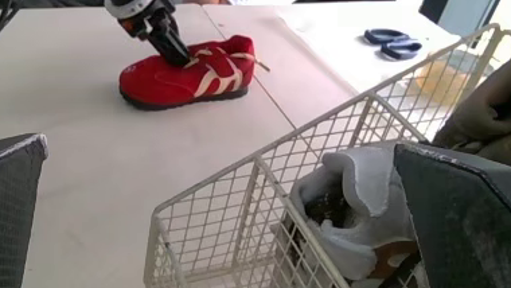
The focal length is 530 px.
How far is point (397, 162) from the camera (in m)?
0.106
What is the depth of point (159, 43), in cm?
56.5
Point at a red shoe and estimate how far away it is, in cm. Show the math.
Pixel: (218, 74)
Edges: (122, 92), (254, 63)
Size in the image = sqrt((254 - 122)**2 + (92 - 63)**2) = 135 px
Physical size ~ 15.9 cm
Depth = focal length * physical size / size in the image = 530 * 15.9 / 135 = 62.4 cm
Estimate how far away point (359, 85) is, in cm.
70.8
